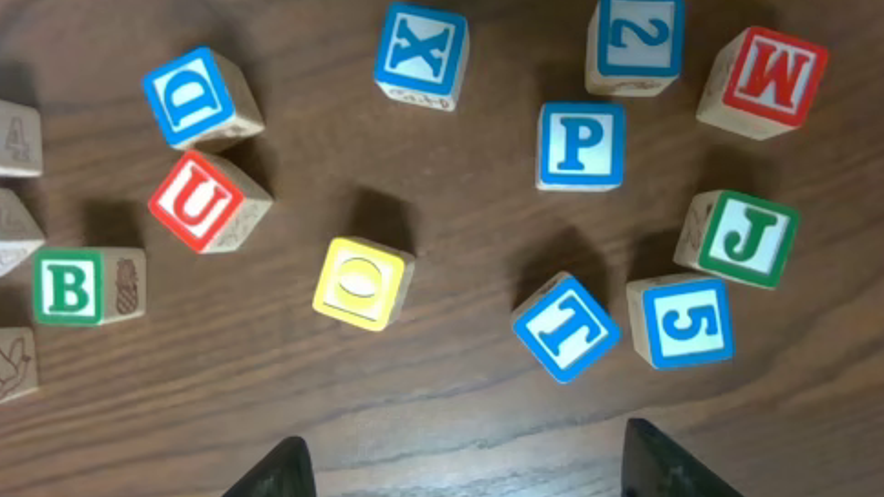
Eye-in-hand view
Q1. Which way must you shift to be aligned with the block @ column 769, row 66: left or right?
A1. right

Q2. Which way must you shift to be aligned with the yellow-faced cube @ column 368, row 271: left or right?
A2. left

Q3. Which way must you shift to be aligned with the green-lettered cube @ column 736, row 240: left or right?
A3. right

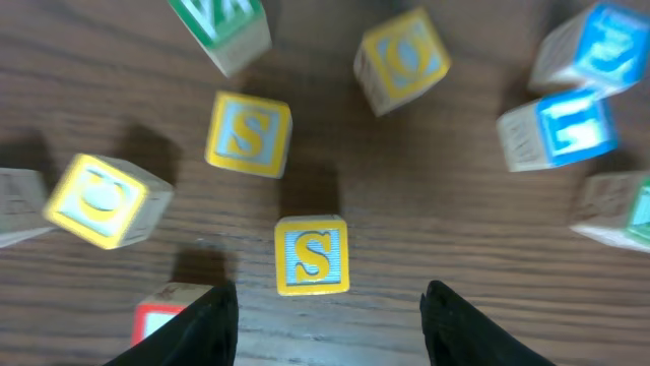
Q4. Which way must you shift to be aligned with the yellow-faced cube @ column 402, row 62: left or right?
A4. right

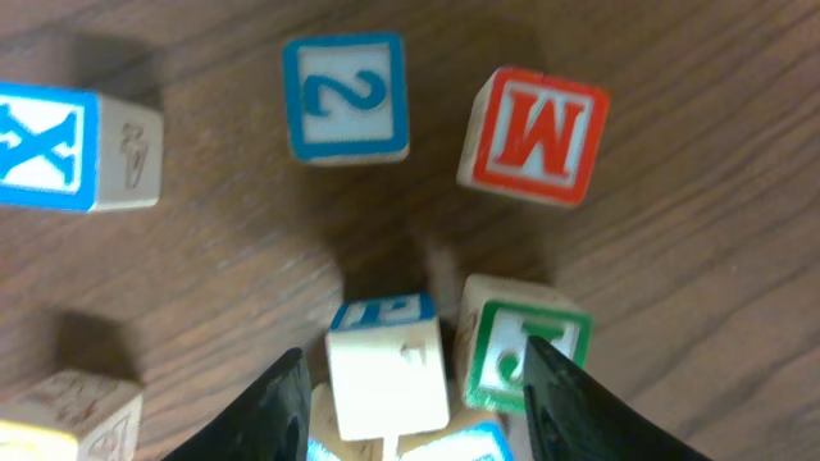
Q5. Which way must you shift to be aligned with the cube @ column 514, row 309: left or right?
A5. right

